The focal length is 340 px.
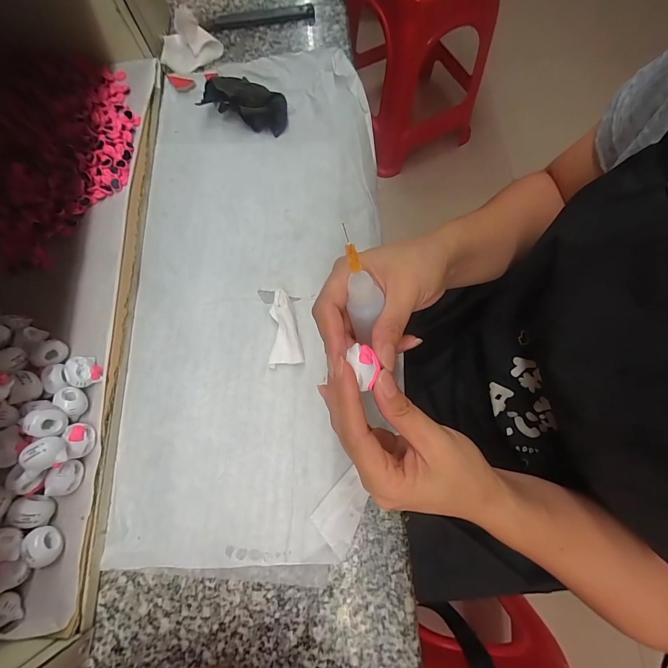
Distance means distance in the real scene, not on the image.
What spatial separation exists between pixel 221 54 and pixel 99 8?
0.119 m

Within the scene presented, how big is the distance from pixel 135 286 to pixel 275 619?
0.299 meters

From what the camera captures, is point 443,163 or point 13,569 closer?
point 13,569

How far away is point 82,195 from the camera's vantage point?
32.4cm

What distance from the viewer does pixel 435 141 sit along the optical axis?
1.271 m

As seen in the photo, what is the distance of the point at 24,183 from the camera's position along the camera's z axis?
317mm

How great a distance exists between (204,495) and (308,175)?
31.5cm

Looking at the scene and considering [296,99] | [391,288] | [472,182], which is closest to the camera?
[391,288]

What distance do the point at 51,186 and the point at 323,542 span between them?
0.401m

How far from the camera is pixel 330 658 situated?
0.785 ft

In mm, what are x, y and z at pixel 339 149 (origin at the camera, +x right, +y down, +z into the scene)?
(6, -196, 359)

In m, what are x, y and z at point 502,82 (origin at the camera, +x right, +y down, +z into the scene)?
(0.674, -1.008, 1.347)

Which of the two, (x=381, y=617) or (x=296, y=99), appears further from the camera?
(x=296, y=99)

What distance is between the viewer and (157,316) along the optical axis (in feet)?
1.019

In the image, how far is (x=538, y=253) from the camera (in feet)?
0.811

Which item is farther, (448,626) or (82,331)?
(448,626)

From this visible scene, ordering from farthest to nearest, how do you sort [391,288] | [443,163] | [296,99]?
[443,163] > [296,99] > [391,288]

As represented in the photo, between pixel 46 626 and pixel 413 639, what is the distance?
251 mm

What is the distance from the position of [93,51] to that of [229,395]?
0.395 metres

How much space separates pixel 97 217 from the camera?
32.6 cm

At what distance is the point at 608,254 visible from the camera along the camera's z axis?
20.7 centimetres

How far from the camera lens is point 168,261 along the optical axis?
0.323 meters

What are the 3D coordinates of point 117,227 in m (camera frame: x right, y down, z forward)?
(-0.206, -0.102, 0.320)
